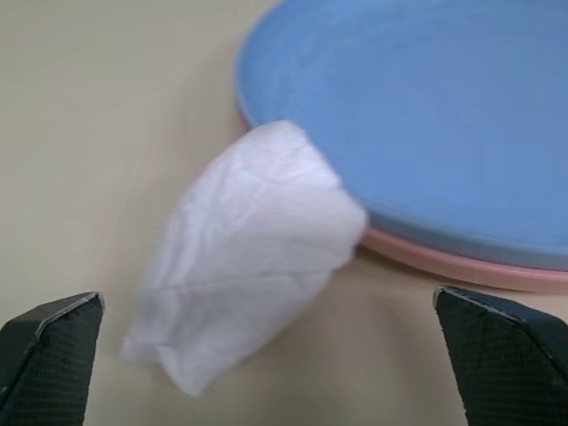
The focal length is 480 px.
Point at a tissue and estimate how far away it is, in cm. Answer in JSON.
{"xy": [247, 254], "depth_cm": 11.8}
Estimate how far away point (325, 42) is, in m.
0.21
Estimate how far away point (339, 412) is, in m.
0.12
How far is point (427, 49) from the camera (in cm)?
21.0
